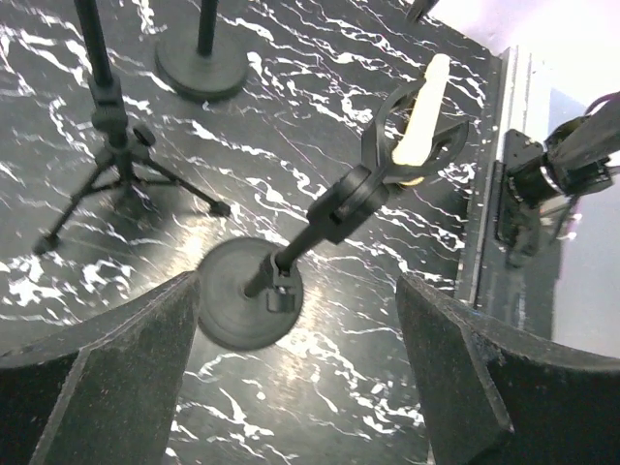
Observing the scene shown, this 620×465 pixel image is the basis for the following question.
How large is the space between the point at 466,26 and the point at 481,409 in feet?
2.40

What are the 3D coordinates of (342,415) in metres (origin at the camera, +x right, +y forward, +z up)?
(0.040, 0.384, -0.183)

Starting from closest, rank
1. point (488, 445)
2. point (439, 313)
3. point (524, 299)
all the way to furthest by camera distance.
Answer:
point (488, 445) < point (439, 313) < point (524, 299)

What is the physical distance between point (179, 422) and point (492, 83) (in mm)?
664

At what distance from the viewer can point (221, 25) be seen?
1.591 ft

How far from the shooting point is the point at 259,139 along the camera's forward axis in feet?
1.48

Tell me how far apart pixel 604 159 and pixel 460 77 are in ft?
0.83

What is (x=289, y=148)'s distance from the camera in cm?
46.0

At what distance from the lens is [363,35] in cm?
56.0

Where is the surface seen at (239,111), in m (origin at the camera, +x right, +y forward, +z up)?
(-0.076, 0.454, 0.148)

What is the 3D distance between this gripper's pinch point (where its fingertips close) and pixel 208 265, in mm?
255

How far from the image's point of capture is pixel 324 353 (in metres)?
0.40

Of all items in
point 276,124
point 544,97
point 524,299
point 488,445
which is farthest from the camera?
point 544,97

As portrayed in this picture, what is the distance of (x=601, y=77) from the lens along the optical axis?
67.6 centimetres

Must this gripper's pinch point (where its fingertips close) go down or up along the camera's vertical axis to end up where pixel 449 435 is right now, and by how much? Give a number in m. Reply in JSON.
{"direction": "down", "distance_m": 0.034}

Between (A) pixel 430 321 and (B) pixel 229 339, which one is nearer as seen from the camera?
(A) pixel 430 321

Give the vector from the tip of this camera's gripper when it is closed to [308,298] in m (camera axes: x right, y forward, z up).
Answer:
(0.008, 0.261, -0.050)

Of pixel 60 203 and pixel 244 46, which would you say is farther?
pixel 244 46

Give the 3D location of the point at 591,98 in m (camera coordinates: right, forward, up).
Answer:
(0.540, 0.702, 0.257)

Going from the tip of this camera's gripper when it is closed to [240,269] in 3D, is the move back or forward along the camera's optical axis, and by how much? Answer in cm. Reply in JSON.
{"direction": "forward", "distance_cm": 24.5}

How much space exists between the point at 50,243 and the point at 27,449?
13.33 inches

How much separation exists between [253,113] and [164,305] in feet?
1.27

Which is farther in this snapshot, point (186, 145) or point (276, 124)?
point (276, 124)

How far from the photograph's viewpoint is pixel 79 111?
395mm

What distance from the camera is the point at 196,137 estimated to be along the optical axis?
0.43 m

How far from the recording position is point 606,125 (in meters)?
0.37
